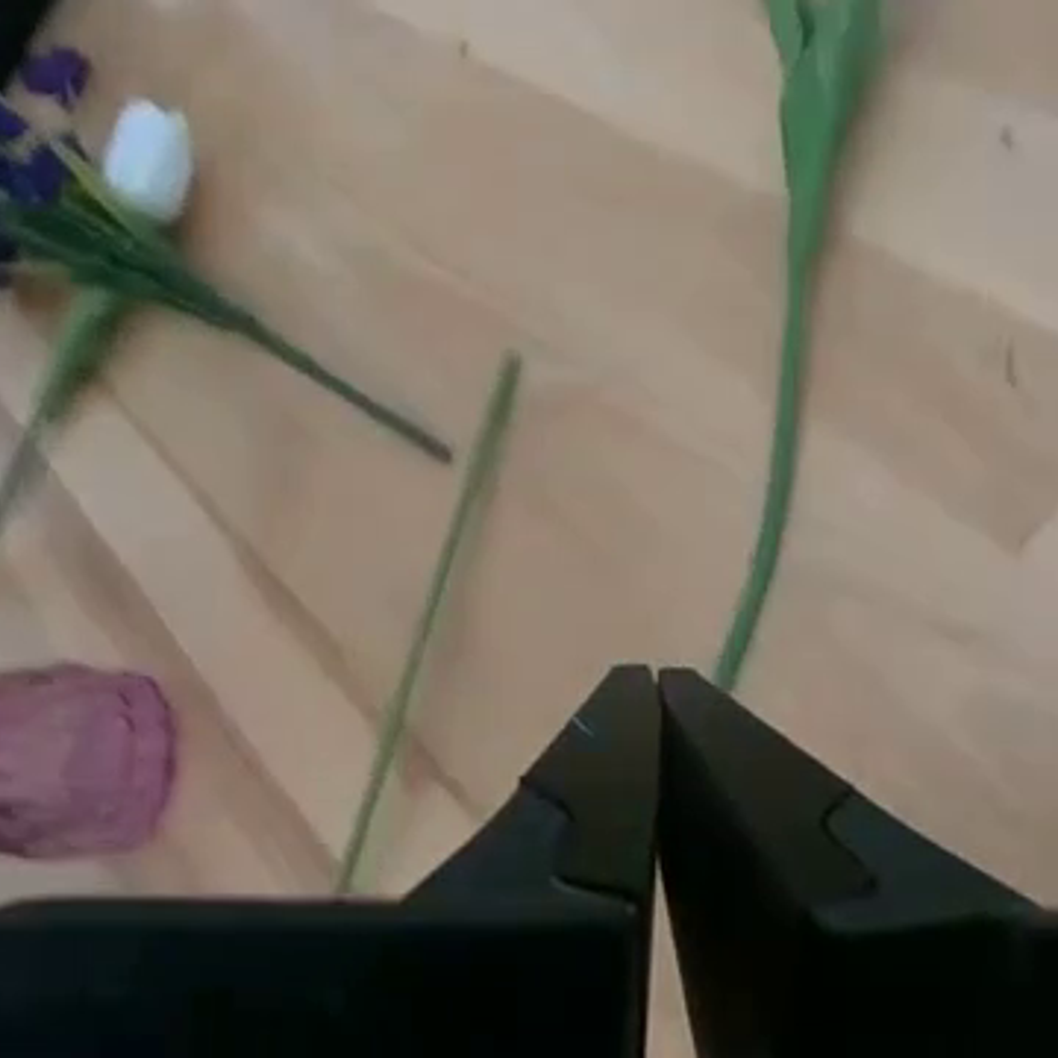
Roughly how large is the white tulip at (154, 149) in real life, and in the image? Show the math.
Real span ≈ 4.0 cm
Endpoints: (135, 208), (167, 113)
Span in the image = √((167 − 135)² + (208 − 113)²) = 100 px
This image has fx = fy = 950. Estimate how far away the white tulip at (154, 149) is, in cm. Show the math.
Depth = focal length × real span / span in the image = 950 × 4.0 / 100 = 38.0 cm
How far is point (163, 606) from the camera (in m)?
0.36
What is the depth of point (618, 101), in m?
0.30
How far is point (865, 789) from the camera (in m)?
0.22
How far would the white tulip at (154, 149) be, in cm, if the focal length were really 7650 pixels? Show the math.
Depth = focal length × real span / span in the image = 7650 × 4.0 / 100 = 306.0 cm
